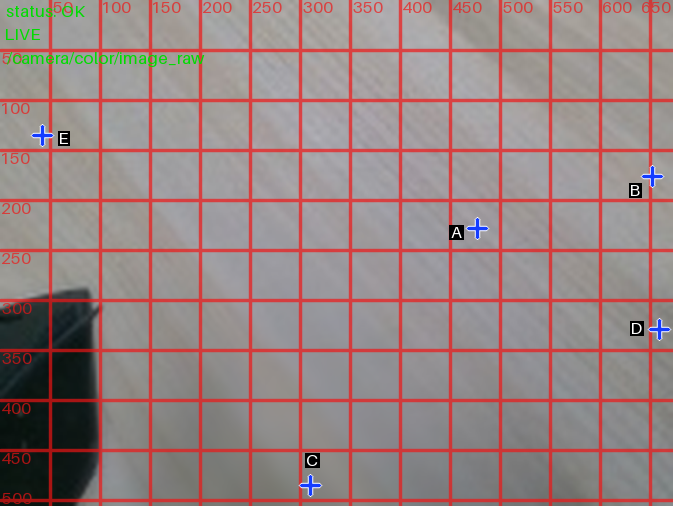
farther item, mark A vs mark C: Mark A.
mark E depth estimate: 16.0cm.
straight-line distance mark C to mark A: 5.6cm.
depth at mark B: 15.6cm.
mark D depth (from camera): 13.9cm.
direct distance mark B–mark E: 11.9cm.
